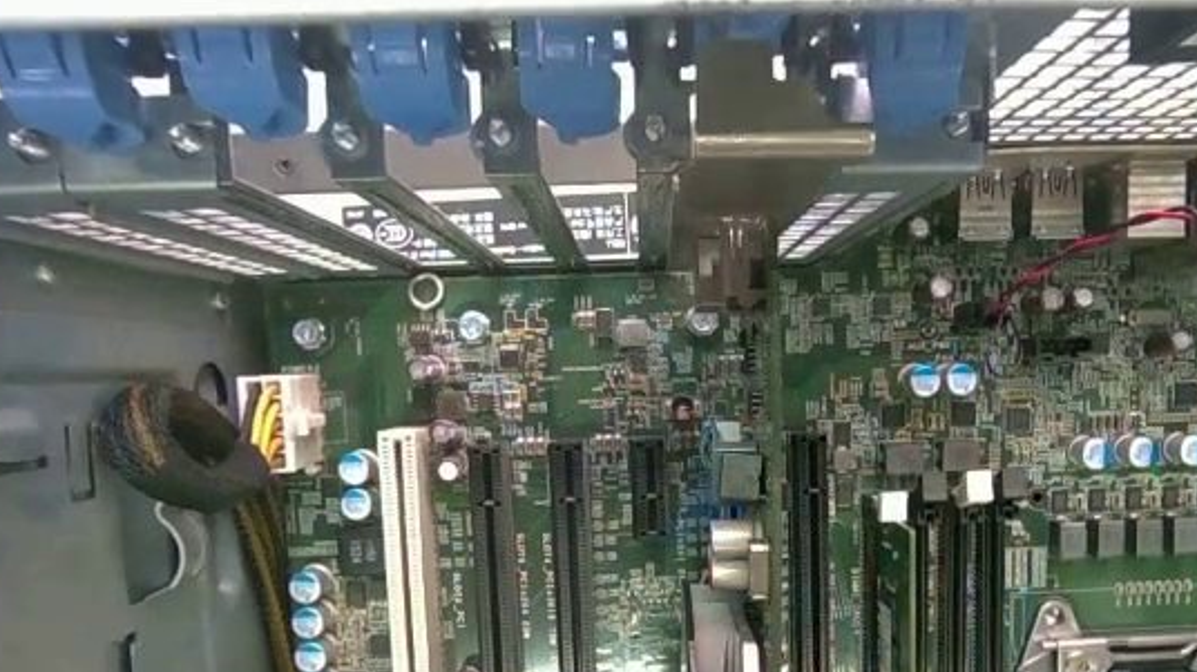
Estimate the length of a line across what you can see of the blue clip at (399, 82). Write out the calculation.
Actual size ~ 1.2 cm
Opposite edges: (362, 89), (461, 71)
Size in the image = sqrt((461 - 362)**2 + (89 - 71)**2) = 101 px
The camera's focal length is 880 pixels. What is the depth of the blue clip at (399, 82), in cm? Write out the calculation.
Distance = focal length * actual size / size in the image = 880 * 1.2 / 101 = 10.5 cm
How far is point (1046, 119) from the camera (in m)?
0.17
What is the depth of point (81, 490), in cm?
16.0
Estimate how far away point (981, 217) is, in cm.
21.1
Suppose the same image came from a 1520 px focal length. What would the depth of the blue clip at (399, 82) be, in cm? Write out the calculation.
Distance = focal length * actual size / size in the image = 1520 * 1.2 / 101 = 18.1 cm
